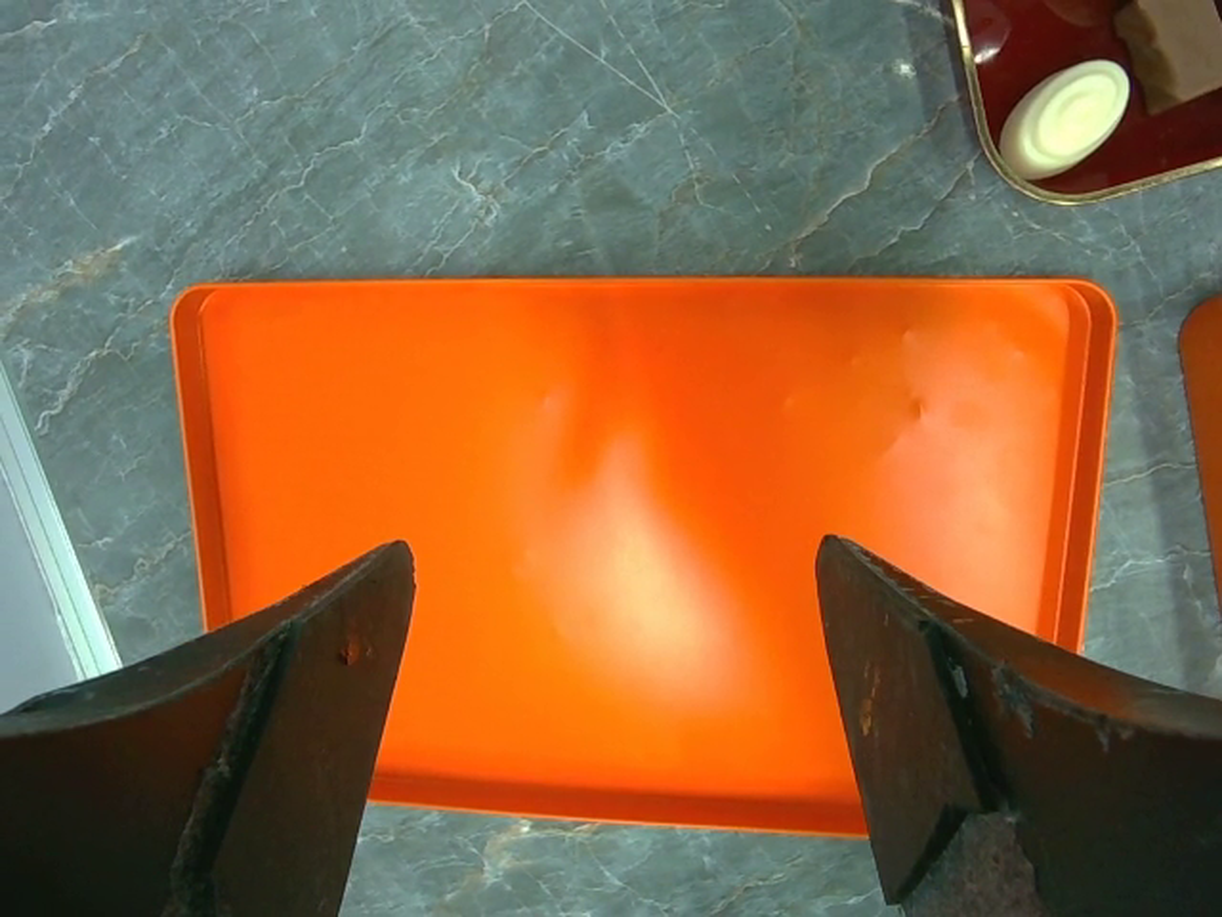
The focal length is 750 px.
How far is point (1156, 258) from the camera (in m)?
0.24
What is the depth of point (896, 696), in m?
0.11
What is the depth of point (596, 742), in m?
0.29
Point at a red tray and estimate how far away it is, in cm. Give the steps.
Pixel: (613, 467)
Opposite edges: (199, 555), (1089, 555)
Size in pixels = 1089 - 199 = 890 px
Real size ≈ 32.9 cm
Distance = focal length × real size / size in pixels = 750 × 32.9 / 890 = 27.7 cm
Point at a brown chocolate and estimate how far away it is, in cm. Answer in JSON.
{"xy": [1173, 37], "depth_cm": 21.3}
